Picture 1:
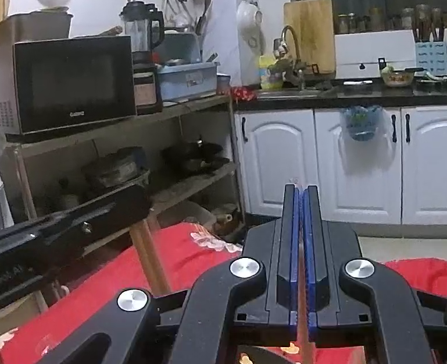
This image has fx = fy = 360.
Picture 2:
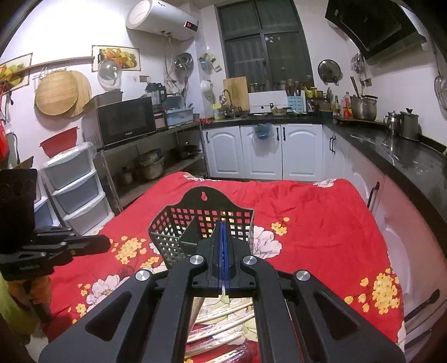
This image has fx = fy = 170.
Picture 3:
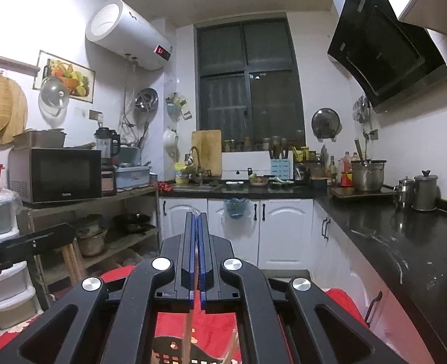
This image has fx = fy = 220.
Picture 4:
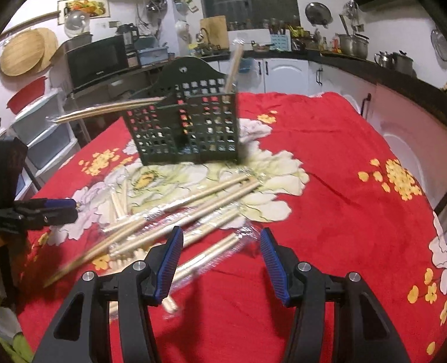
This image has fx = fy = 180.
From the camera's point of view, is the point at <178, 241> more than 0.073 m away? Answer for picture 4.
Yes
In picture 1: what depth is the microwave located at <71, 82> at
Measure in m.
0.99 m
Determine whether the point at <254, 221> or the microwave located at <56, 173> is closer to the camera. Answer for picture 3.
The microwave located at <56, 173>
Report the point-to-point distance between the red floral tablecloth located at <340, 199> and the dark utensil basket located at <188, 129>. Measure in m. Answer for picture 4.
0.22 m
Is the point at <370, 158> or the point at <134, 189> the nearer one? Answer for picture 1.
The point at <134, 189>
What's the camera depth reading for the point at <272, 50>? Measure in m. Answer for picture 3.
2.18 m
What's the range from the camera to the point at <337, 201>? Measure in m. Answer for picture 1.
1.74 m
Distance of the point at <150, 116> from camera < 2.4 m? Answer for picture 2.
Yes
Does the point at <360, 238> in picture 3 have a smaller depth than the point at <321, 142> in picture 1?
Yes
